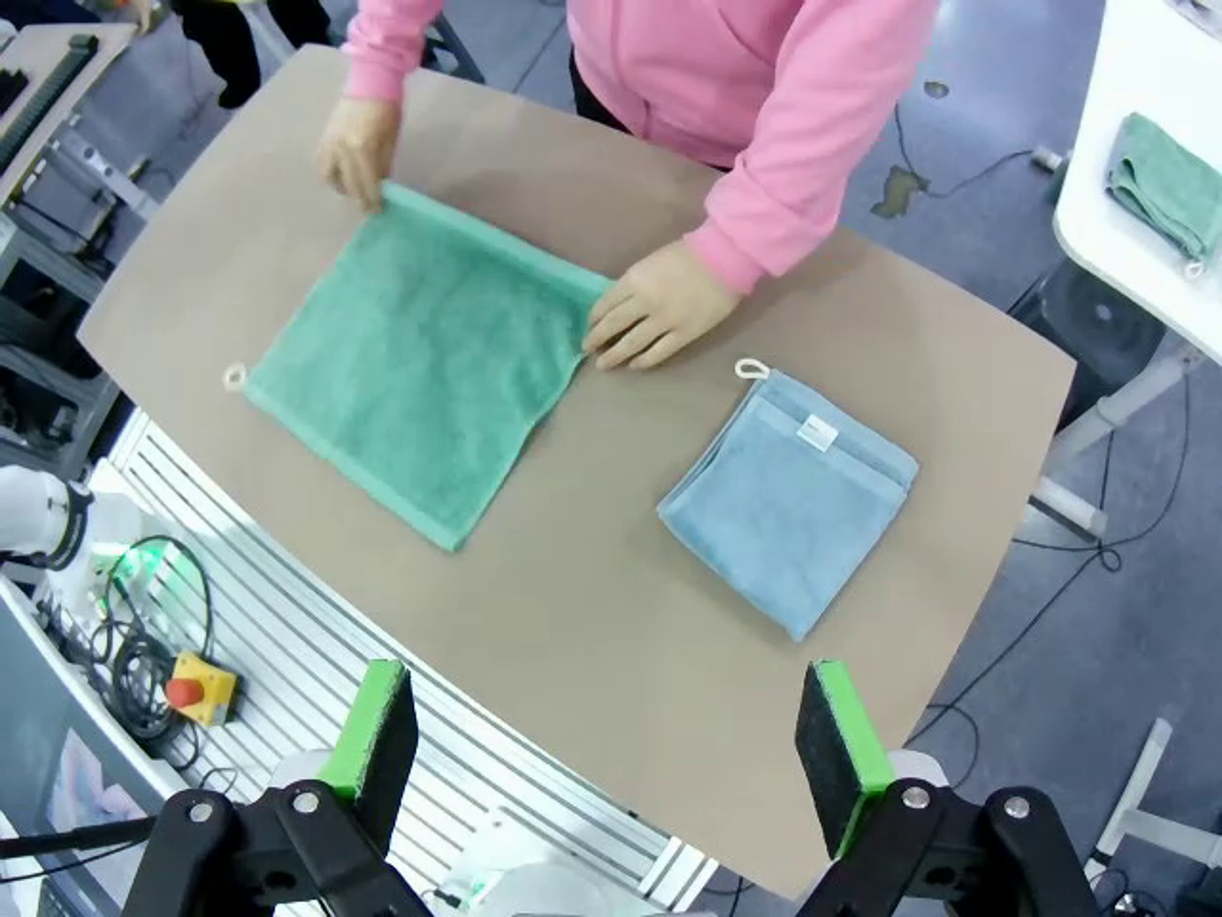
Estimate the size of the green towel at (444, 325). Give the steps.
Actual size ≈ 30.2 cm
Opposite edges: (346, 474), (506, 234)
Size in pixels = √((506 − 346)² + (474 − 234)²) = 288 px
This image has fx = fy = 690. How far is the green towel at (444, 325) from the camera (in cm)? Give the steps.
Distance from the camera = focal length × actual size / size in pixels = 690 × 30.2 / 288 = 72.4 cm
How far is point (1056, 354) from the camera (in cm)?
61.0
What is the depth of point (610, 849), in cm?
67.6
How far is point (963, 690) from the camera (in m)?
1.33
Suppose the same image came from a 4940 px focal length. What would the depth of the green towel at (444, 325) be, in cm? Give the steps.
Distance from the camera = focal length × actual size / size in pixels = 4940 × 30.2 / 288 = 518.0 cm
